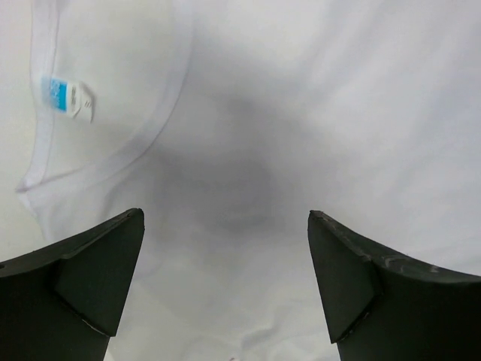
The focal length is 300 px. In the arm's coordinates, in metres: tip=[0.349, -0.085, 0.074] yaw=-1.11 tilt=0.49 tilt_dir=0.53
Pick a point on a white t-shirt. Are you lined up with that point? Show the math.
White t-shirt: at (246, 116)
Where the gripper would land: (231, 172)
Error right in the picture ~ 0.010 m
Error up in the picture ~ 0.040 m
Picture right, in the arm's axes = (cos(yaw), sin(yaw)) = (cos(-1.11), sin(-1.11)) = (0.445, -0.896)
Picture up, in the arm's axes = (-sin(yaw), cos(yaw)) = (0.896, 0.445)
Move = error right * picture right + error up * picture up = 0.010 * (0.445, -0.896) + 0.040 * (0.896, 0.445) = (0.040, 0.009) m
Goal = tip + move = (0.349, -0.085) + (0.040, 0.009) = (0.389, -0.076) m
Length of the move = sqrt(0.040**2 + 0.009**2) = 0.041 m
Lined up (within 0.02 m)? 0.041 >= 0.02, so no
